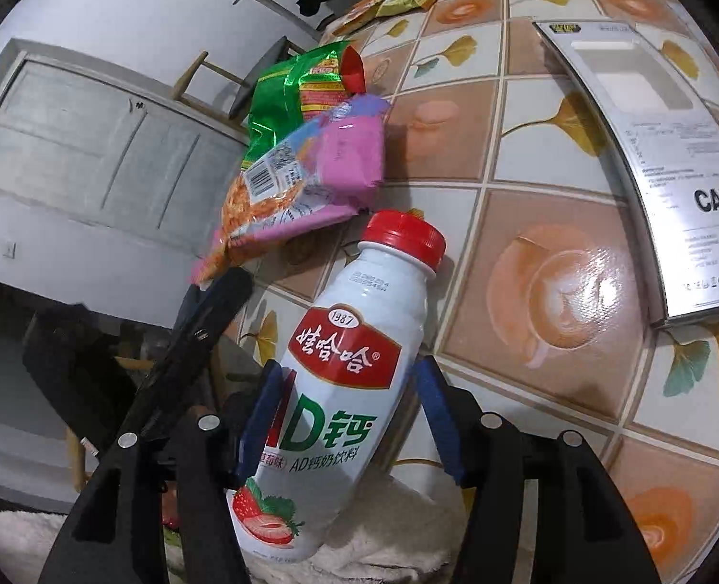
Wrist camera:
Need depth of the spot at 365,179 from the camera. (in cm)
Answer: 14.7
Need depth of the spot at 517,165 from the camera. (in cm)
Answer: 13.8
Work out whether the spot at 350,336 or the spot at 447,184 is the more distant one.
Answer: spot at 447,184
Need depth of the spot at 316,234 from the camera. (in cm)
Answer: 23.5
